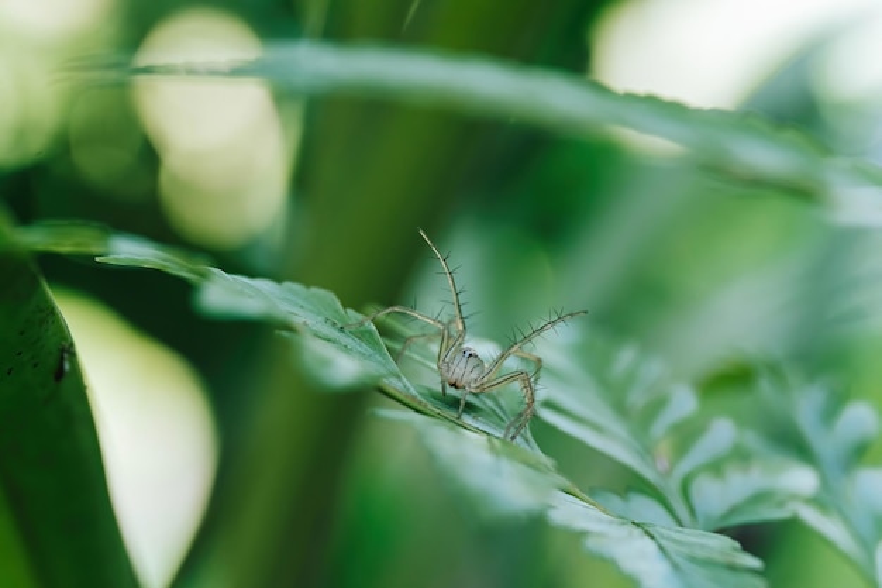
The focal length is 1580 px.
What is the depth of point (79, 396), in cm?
12.6
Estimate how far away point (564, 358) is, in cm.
17.0
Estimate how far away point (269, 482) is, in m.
0.195
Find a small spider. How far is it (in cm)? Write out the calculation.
Position in the image: (468, 360)
Edge pixels: (392, 306), (533, 399)
Apparent size = sqrt((533 - 392)**2 + (399 - 306)**2) = 169 px
Physical size ~ 1.5 cm
Depth = focal length * physical size / apparent size = 1580 * 1.5 / 169 = 14.0 cm
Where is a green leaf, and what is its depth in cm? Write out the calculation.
Position in the image: (312, 322)
Edge pixels: (117, 260), (413, 392)
Apparent size = sqrt((413 - 117)**2 + (392 - 260)**2) = 324 px
Physical size ~ 2.3 cm
Depth = focal length * physical size / apparent size = 1580 * 2.3 / 324 = 11.2 cm
